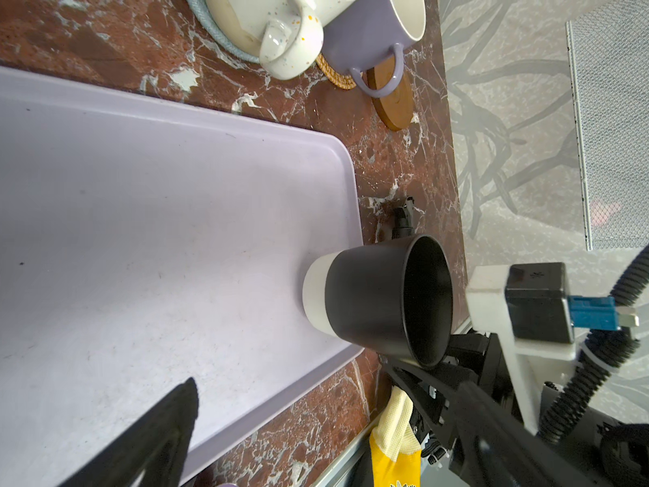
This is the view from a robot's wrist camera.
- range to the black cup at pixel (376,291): 184 millimetres
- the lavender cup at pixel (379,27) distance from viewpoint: 252 millimetres
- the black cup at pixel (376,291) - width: 78 millimetres
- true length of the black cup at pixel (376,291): 123 millimetres
